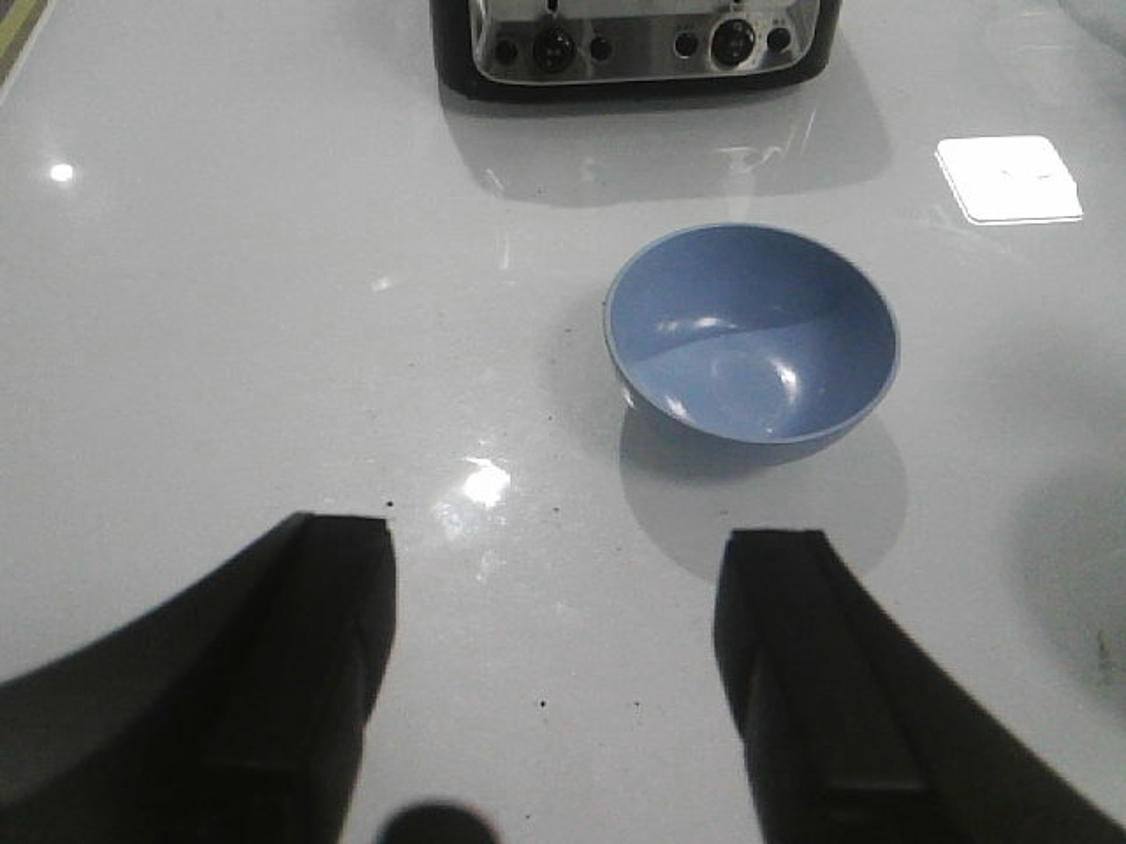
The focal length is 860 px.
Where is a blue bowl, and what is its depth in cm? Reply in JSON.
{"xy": [748, 334], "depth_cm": 45.8}
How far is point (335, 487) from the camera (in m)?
0.409
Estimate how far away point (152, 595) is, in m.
0.376
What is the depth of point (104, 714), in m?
0.070
